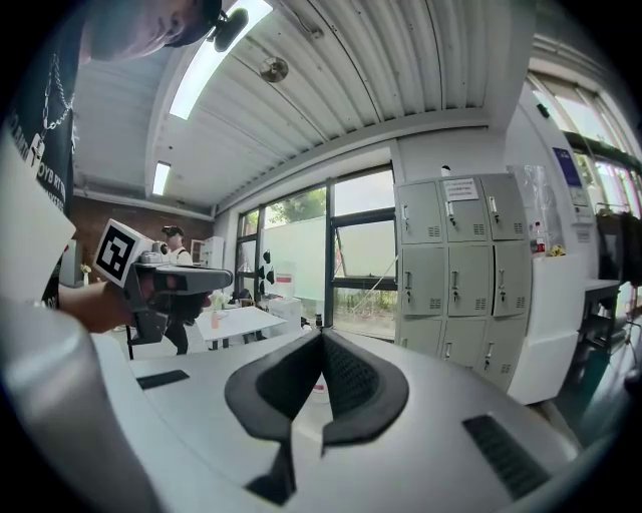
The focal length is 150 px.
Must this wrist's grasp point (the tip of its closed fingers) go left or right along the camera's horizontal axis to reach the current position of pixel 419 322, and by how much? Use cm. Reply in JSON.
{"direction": "right", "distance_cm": 63.4}

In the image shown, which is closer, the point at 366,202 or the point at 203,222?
the point at 366,202

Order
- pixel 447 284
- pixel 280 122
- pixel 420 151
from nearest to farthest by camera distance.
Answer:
pixel 447 284
pixel 420 151
pixel 280 122

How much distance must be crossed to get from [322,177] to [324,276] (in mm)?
1488

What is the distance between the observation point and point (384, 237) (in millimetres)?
1786

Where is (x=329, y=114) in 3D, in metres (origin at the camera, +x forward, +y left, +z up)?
(1.354, -0.079, 1.603)

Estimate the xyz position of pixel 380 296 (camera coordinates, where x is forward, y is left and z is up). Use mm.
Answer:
(1752, -711, -500)

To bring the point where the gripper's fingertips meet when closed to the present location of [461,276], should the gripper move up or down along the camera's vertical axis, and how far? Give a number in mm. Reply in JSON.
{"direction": "down", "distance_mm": 72}

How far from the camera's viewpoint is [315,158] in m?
1.865

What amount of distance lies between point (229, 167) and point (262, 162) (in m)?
0.637

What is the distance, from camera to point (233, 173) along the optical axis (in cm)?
236.6

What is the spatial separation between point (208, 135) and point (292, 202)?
1706 millimetres

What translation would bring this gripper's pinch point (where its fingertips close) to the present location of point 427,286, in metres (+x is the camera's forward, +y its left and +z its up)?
(0.710, -0.657, -0.137)

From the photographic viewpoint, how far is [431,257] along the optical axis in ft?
2.700

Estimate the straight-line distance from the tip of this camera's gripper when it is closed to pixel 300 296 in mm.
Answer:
2396

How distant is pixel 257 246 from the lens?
2.983 meters

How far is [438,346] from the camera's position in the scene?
74.4cm

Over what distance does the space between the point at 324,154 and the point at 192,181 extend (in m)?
2.765

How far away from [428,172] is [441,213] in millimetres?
747

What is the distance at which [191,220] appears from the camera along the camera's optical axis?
330.5cm

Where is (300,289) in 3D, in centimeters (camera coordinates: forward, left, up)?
(240.6, 35.8, -54.9)

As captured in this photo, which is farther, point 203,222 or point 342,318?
point 203,222

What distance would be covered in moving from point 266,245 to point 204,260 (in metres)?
1.918

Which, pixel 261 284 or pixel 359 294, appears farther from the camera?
pixel 261 284

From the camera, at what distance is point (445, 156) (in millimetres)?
1116

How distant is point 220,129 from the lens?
1362 mm

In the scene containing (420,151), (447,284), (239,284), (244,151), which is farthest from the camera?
(239,284)
